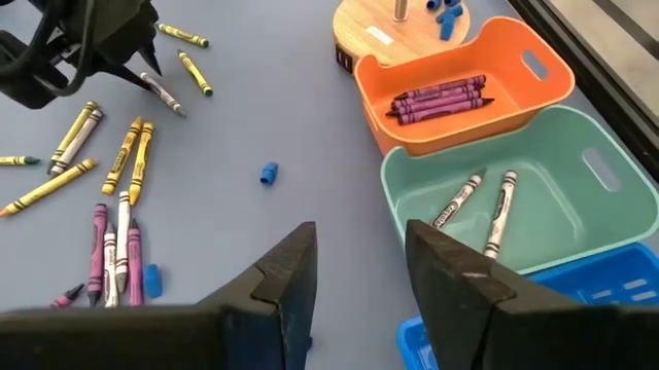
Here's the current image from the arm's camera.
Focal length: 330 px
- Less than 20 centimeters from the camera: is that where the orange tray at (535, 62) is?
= No.
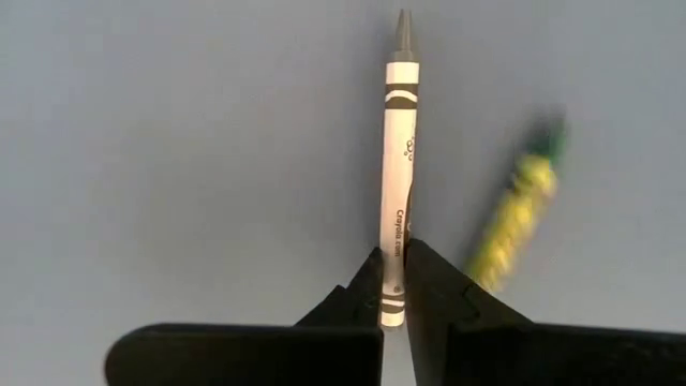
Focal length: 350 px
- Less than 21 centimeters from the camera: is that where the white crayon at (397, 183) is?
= Yes.
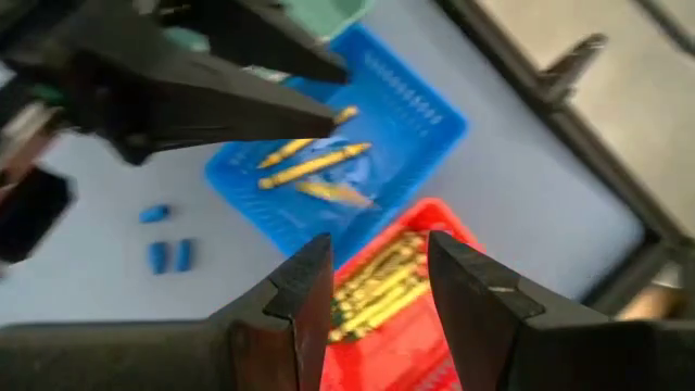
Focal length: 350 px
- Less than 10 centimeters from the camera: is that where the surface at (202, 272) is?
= No.
